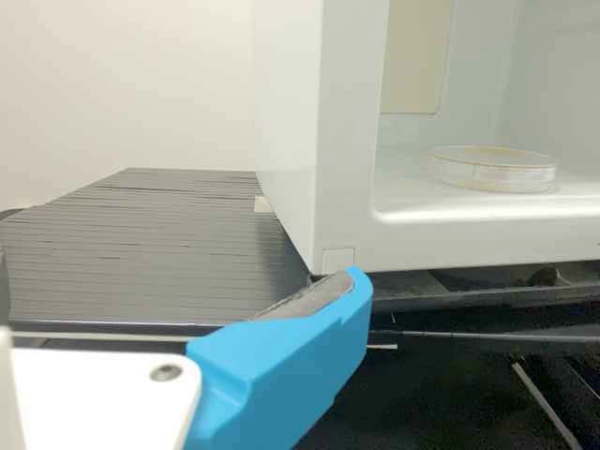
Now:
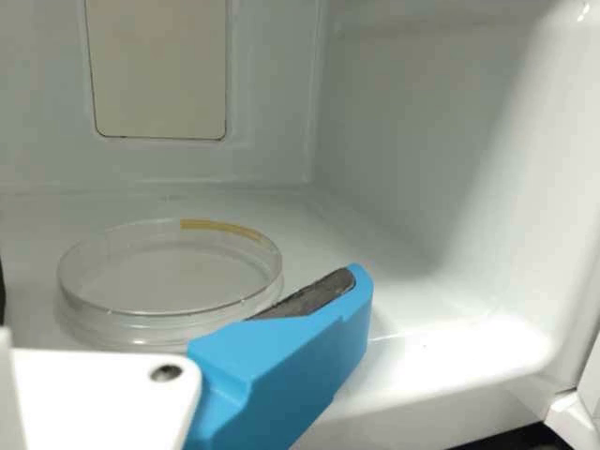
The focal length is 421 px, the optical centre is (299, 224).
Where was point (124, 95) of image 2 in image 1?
[377, 84]
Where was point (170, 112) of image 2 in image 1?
[404, 95]
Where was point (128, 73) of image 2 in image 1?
[382, 69]
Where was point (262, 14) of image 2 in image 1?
[472, 24]
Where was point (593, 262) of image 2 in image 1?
out of view
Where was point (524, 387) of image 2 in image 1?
out of view
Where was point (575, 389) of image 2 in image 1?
out of view
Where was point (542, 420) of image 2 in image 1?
out of view
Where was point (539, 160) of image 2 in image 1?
out of view
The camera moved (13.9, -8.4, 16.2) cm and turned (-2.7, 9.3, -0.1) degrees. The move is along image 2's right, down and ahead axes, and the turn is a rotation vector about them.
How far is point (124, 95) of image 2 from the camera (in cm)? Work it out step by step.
In image 1: (377, 84)
Lens distortion: small
With the camera's turn undone = (377, 84) rotated by (2.7, -9.3, 0.1) degrees = (309, 64)
Disparity in x = 309 − 124 = 185 px
Pixels from centre = 309 − 299 = 10 px
Depth = (focal length × move right − pixels from centre × move ahead) ÷ disparity = (421 × 13.9 − 10 × 16.2) ÷ 185 = (5851.9 − 162) ÷ 185 = 5689.9 ÷ 185 = 30.8 cm
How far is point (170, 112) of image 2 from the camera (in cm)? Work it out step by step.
In image 1: (404, 95)
Lens distortion: small
With the camera's turn undone = (404, 95) rotated by (2.7, -9.3, 0.1) degrees = (335, 77)
Disparity in x = 335 − 170 = 165 px
Pixels from centre = 335 − 299 = 36 px
Depth = (focal length × move right − pixels from centre × move ahead) ÷ disparity = (421 × 13.9 − 36 × 16.2) ÷ 165 = (5851.9 − 583.2) ÷ 165 = 5268.7 ÷ 165 = 31.9 cm
